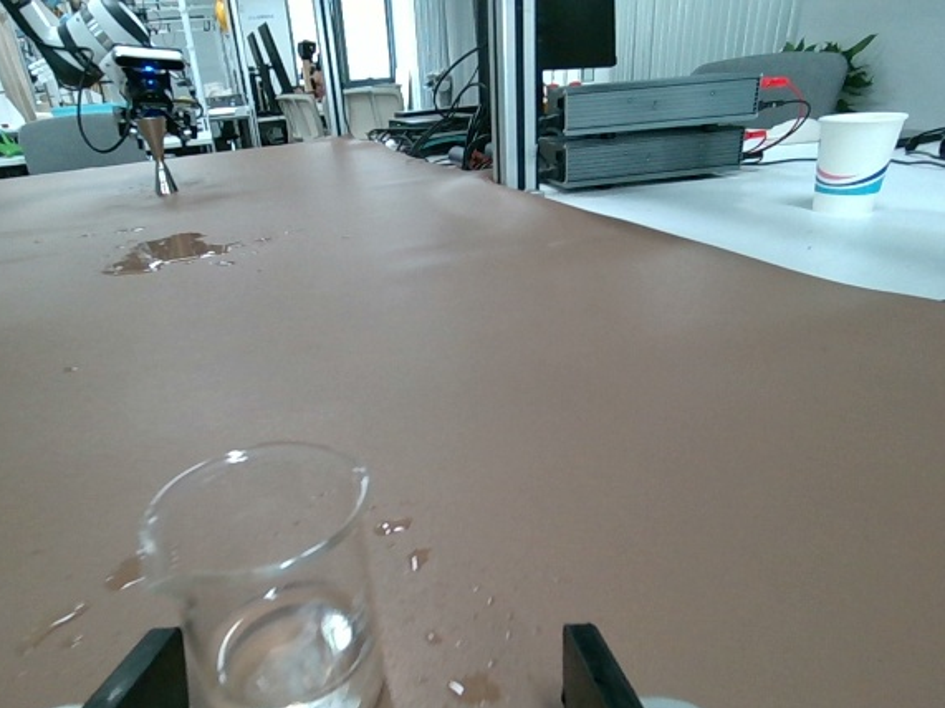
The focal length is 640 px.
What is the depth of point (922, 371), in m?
0.294
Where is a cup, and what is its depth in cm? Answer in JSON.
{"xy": [252, 538], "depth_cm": 22.2}
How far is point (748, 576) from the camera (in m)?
0.191
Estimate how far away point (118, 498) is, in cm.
25.8
